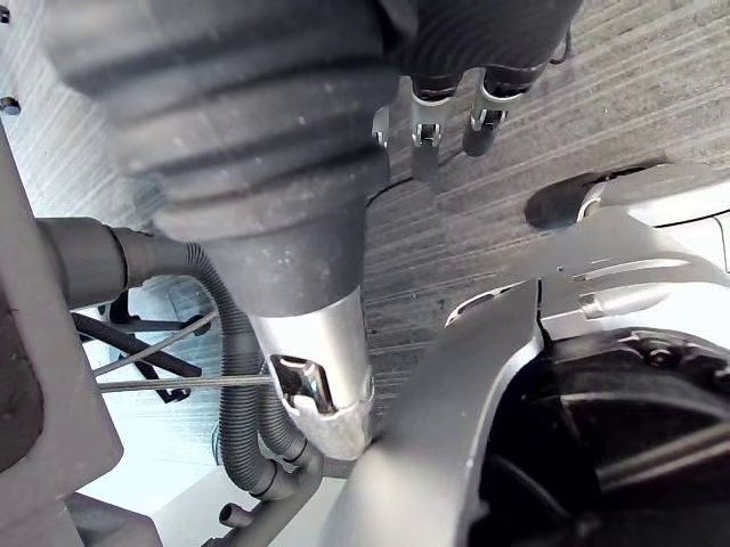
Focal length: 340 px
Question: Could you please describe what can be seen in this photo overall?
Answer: This is a close-up view from a robot's wrist, with dark, ribbed robotic fingers that have metallic joints reaching in from the top. On the right are smooth silver-grey and black mechanical parts, and on the left there is a grey corrugated hose beside some pale equipment. A grey, streaky floor is visible behind them.

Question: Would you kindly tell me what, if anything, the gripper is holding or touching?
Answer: The tip of the large finger appears to be up against a smooth silver-grey part, but it isn't clearly gripping anything.

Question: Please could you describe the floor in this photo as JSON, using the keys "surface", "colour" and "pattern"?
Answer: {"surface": "floor", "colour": "grey", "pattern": "streaky lines"}

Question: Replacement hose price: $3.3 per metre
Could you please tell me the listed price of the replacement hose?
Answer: $3.3 per metre

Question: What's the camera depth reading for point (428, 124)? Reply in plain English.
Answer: Measured from the camera, point (428, 124) is 6.2 inches away.

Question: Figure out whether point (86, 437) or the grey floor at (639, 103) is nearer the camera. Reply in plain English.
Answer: Weighing the grey floor at (639, 103) against point (86, 437) for camera distance, the nearer is point (86, 437).

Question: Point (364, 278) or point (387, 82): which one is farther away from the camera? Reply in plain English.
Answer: From the camera's viewpoint, the farther of point (364, 278) and point (387, 82) is point (364, 278).

